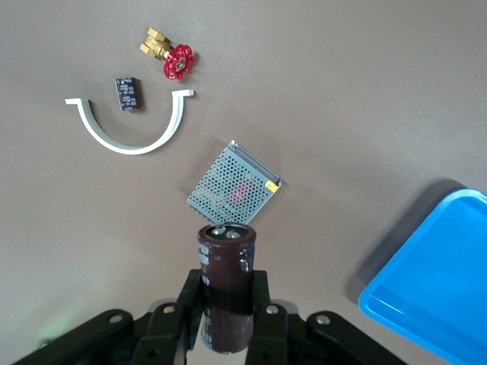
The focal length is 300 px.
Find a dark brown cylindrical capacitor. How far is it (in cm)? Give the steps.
Location: (227, 245)
Edges: (205, 288), (251, 288)
Size in pixels = 251 - 205 = 46 px
Real size ≈ 2.3 cm
Distance = focal length * real size / size in pixels = 300 * 2.3 / 46 = 15.0 cm
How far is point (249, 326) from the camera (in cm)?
15.1
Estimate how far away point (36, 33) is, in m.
0.446
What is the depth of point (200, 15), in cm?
41.6
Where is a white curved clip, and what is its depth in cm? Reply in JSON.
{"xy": [88, 119], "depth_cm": 45.8}
